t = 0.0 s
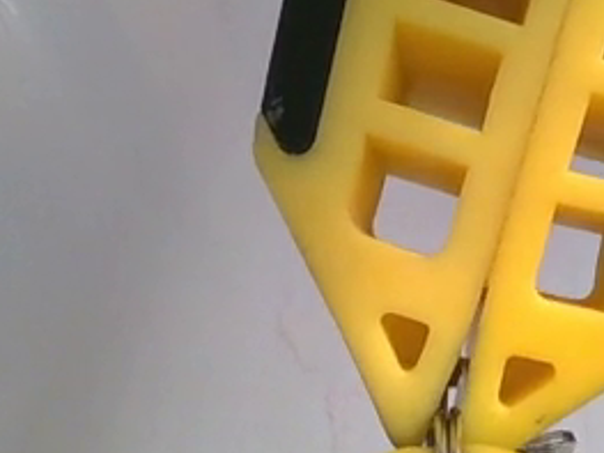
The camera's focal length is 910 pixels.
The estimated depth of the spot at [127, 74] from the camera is 68.6 cm.
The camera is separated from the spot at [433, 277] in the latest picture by 8.7 cm.
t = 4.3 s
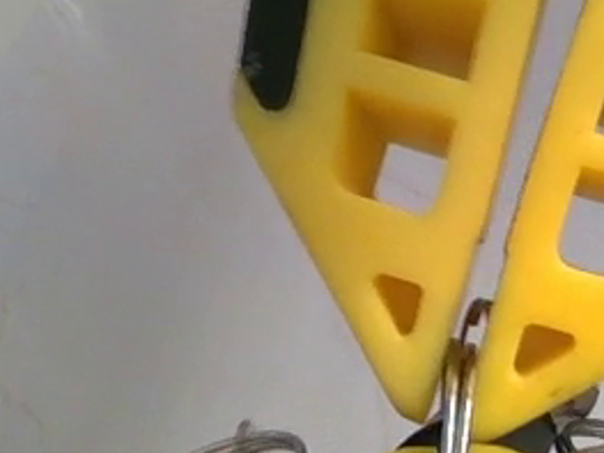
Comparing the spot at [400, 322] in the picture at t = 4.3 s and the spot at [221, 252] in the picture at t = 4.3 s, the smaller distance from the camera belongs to the spot at [400, 322] in the picture at t = 4.3 s.
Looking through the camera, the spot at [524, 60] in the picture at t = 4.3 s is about 7.9 cm away.
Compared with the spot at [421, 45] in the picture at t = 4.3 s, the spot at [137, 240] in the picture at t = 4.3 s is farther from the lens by 52.1 cm.
